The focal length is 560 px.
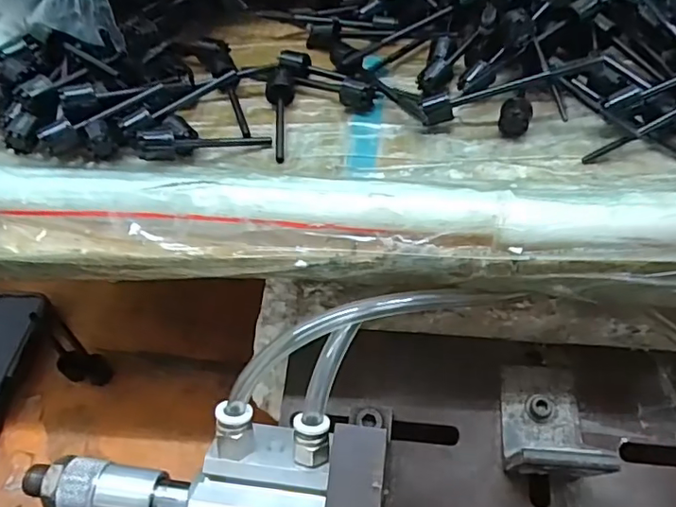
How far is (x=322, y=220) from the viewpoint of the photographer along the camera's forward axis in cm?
22.8

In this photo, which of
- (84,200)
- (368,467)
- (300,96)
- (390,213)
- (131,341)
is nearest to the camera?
(368,467)

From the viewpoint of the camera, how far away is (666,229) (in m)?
0.209

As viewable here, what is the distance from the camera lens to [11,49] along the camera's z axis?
30.6cm

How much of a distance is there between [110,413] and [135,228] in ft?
0.519

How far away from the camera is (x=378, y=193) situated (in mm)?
224

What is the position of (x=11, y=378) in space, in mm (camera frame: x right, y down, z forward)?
(-204, 78, 348)

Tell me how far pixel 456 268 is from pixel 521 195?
39 mm

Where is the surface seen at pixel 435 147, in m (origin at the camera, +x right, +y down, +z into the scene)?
(0.048, -0.053, 0.275)

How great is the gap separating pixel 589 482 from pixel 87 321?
1.067 feet

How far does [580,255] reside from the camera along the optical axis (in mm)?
213

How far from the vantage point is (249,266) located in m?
0.233

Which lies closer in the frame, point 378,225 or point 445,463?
point 378,225

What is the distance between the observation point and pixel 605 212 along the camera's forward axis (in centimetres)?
21.4

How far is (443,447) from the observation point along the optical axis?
26.5 centimetres

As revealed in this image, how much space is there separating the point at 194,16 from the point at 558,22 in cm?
22.2

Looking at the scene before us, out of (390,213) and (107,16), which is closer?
(390,213)

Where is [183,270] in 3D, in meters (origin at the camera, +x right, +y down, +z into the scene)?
(-0.066, 0.007, 0.238)

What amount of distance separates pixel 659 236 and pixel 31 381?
362 mm

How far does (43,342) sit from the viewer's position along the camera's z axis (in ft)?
1.206

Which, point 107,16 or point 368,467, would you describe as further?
point 107,16

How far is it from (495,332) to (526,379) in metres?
0.038

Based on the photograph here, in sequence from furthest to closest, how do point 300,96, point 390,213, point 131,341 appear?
point 131,341
point 300,96
point 390,213
